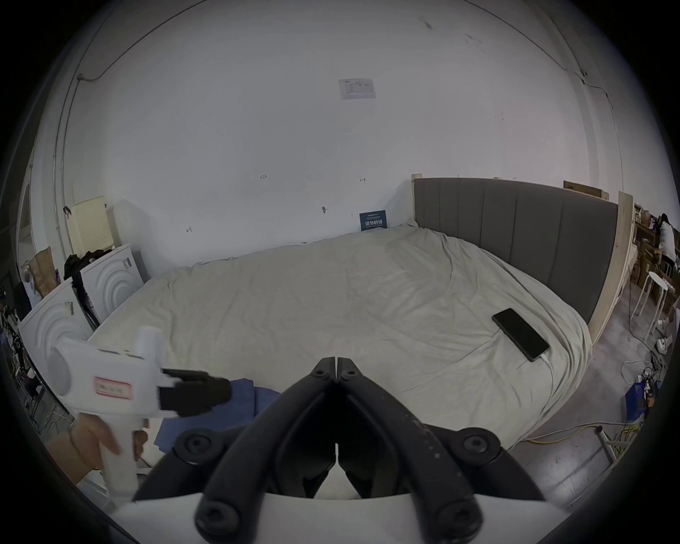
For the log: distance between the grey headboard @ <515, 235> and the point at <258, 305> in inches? 32.7 in
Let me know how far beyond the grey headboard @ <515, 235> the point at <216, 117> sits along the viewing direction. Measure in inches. 16.9 in
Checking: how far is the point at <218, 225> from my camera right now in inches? 46.0 in
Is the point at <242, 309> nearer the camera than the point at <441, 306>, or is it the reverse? The point at <441, 306>
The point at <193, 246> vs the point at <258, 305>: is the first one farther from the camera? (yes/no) Yes
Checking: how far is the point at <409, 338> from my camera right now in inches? 15.7 in
